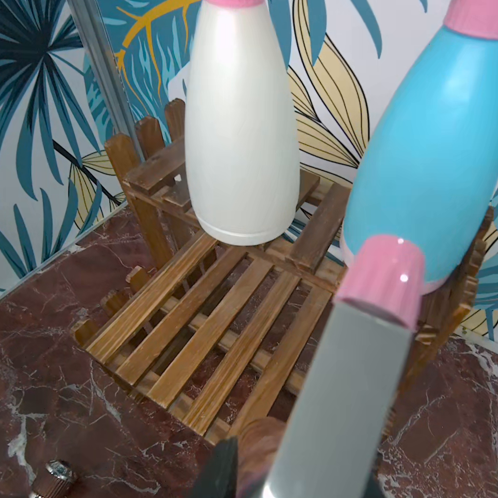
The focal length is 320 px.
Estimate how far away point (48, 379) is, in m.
0.453
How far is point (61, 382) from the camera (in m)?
0.451
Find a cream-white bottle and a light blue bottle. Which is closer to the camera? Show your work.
Cream-white bottle: at (240, 136), depth: about 18.5 cm
Light blue bottle: at (431, 145), depth: about 15.3 cm
Depths: 15.3 < 18.5
Answer: light blue bottle
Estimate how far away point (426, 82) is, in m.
0.147
